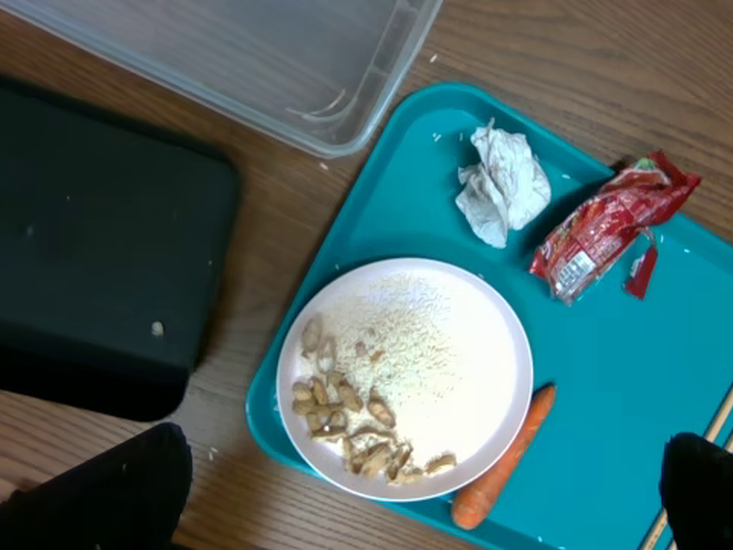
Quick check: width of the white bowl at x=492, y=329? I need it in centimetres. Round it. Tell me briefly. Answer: Somewhere near 19 cm.
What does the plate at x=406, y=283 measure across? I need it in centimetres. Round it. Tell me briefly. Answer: Looks like 19 cm.
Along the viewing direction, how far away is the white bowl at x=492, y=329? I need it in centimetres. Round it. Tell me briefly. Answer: Its depth is about 37 cm.
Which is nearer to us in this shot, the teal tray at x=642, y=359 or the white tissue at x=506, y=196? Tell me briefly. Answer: The white tissue is nearer the lens.
